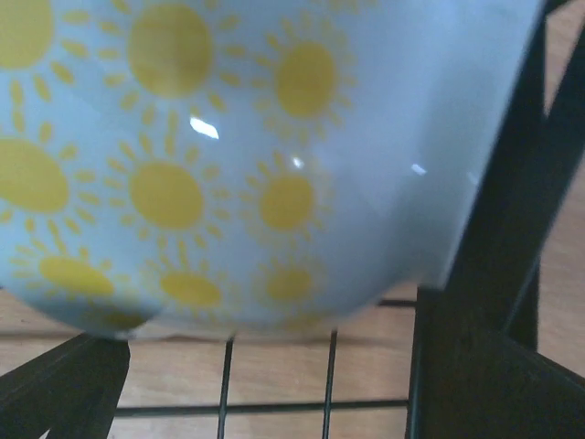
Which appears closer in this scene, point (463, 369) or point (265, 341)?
point (463, 369)

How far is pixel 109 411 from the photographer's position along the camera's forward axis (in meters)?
0.086

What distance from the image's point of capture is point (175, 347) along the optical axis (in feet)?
0.438

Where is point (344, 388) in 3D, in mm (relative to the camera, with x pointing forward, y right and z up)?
(146, 22, -70)

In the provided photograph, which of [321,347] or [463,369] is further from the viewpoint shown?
[321,347]

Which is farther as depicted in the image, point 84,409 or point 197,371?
point 197,371

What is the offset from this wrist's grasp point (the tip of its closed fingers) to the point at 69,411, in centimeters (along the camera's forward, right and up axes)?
(-2.1, -4.6, -0.7)

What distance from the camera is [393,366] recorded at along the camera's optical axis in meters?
0.152

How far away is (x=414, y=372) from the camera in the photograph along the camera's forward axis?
0.497 feet

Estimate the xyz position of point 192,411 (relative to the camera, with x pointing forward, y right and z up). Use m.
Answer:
(0.133, -0.036, -0.073)

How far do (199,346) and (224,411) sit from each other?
0.027 meters

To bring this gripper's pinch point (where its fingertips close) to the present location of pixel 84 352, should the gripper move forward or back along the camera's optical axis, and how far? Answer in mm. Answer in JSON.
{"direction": "back", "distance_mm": 19}

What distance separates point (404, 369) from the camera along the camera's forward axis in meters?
0.153

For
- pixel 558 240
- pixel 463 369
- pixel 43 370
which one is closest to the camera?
pixel 43 370

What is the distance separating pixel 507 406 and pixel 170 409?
111 millimetres

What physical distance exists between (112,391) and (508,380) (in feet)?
0.296

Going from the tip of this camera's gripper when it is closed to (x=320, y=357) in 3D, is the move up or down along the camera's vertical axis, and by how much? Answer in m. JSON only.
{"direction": "down", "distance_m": 0.023}

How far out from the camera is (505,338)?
7.8 cm

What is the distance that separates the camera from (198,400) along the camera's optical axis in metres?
0.134

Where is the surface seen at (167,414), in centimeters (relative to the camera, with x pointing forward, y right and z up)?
(13.1, -4.5, -7.3)

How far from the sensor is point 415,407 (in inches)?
5.87

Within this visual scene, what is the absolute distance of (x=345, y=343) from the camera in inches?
5.82

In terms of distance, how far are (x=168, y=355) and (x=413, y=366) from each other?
10.0 cm

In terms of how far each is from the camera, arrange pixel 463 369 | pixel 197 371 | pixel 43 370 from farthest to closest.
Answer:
pixel 197 371, pixel 463 369, pixel 43 370

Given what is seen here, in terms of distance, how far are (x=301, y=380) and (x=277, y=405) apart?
0.013 m

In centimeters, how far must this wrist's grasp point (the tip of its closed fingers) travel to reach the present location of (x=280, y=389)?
5.7

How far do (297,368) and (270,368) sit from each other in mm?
11
